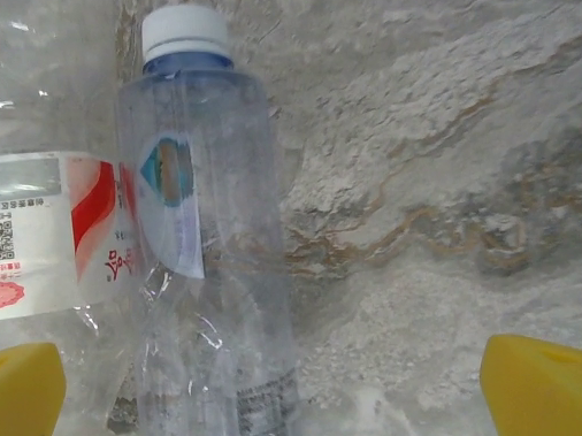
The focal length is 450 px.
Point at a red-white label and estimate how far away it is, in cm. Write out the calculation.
Position in the image: (31, 235)
Edges: (20, 155), (39, 313)
Span in the image = √((39 - 20)² + (313 - 155)²) = 159 px
Physical span ≈ 4.8 cm
Depth = focal length × physical span / span in the image = 450 × 4.8 / 159 = 13.6 cm
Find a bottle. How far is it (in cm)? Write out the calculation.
Position in the image: (231, 310)
Edges: (141, 242), (281, 232)
Span in the image = √((281 - 141)² + (242 - 232)²) = 140 px
Physical span ≈ 5.6 cm
Depth = focal length × physical span / span in the image = 450 × 5.6 / 140 = 18.0 cm
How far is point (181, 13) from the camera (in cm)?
15.7
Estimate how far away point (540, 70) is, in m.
0.18
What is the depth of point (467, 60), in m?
0.19
